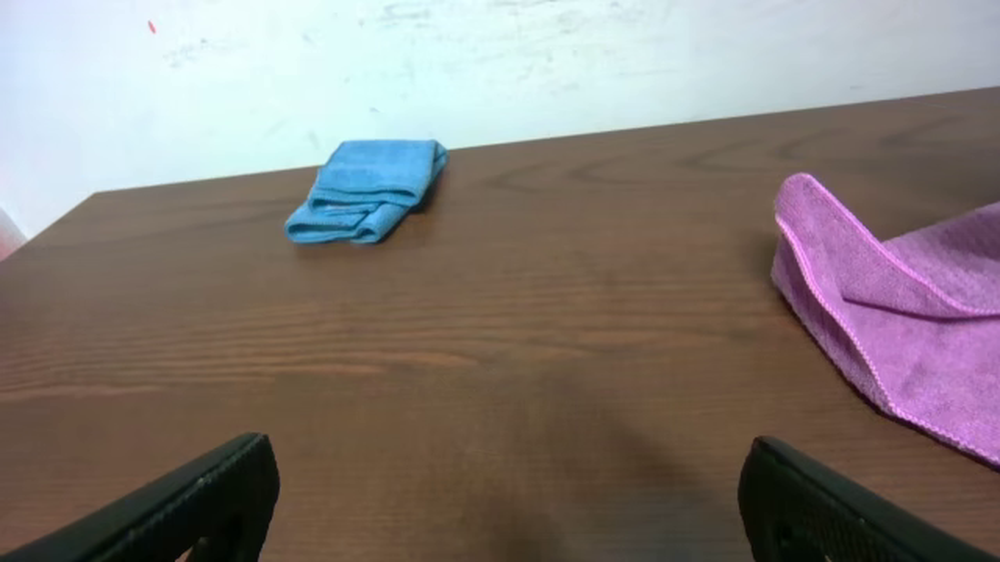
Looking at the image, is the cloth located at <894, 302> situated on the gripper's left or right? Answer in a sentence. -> Compared with the jaws, the cloth located at <894, 302> is off to the right.
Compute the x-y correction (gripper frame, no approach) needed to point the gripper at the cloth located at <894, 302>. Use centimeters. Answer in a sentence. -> To line the gripper up with the cloth located at <894, 302> in its own frame, it should move 24.3 centimeters to the right and 7.6 centimeters down.
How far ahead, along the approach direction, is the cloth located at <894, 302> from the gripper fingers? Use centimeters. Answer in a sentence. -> The forward distance from the fingertips along the gripper's pointing direction to the cloth located at <894, 302> is 20.4 centimeters.
